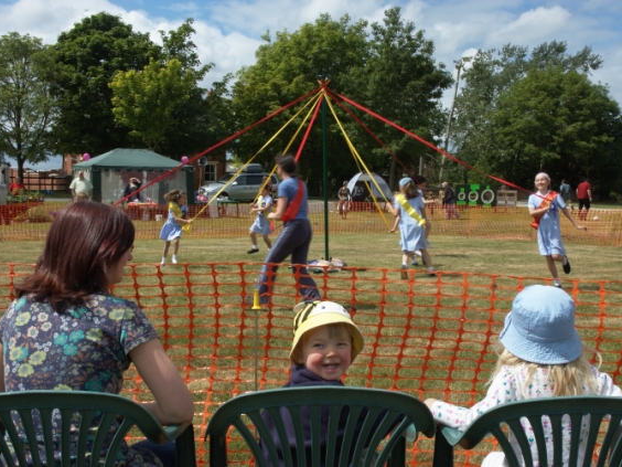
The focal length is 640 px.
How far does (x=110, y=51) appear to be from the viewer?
127 ft

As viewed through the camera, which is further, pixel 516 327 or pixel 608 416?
pixel 516 327

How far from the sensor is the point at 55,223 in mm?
2124

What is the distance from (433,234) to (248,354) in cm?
1437

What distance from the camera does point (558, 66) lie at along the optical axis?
168 ft

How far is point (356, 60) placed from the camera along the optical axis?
46.1m

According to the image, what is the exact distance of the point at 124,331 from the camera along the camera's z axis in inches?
78.4

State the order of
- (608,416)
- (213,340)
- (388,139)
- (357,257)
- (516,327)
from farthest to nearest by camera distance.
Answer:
(388,139) > (357,257) > (213,340) > (516,327) > (608,416)

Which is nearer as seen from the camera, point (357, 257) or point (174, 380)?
point (174, 380)

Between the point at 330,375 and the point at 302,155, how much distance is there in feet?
142

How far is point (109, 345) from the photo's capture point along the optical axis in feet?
6.58

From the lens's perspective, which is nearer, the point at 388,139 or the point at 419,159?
the point at 388,139

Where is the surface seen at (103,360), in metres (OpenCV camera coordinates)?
(-0.65, 0.40, 2.01)

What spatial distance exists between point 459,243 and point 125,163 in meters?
14.0

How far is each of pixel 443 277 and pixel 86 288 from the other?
8080 millimetres

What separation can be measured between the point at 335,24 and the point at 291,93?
7.68 meters

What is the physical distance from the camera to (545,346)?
7.26 ft

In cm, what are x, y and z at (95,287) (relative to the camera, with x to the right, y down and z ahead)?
(-69, 17, 207)

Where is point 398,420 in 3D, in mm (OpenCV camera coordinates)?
(260, 553, 1908)

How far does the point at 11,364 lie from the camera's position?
2.04 metres

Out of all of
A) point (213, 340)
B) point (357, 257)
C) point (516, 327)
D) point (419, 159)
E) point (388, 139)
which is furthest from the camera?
point (419, 159)

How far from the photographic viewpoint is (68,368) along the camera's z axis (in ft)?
6.52

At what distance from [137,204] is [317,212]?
7.29 metres
